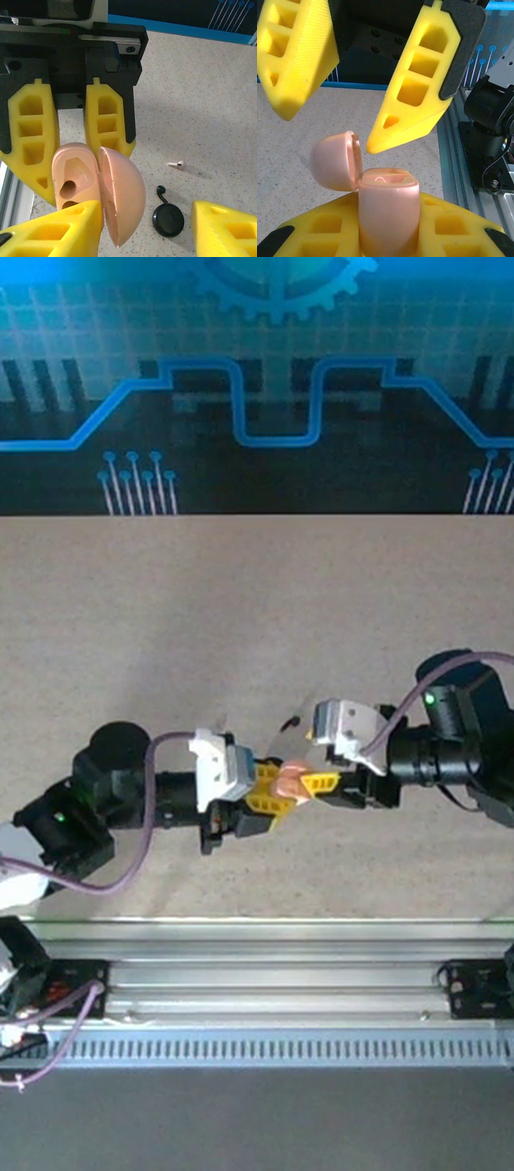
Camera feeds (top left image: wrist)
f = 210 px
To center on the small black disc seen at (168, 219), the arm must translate right.
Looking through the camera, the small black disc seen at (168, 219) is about 314 millimetres away.
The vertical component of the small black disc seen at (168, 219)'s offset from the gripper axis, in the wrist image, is 183 millimetres down.
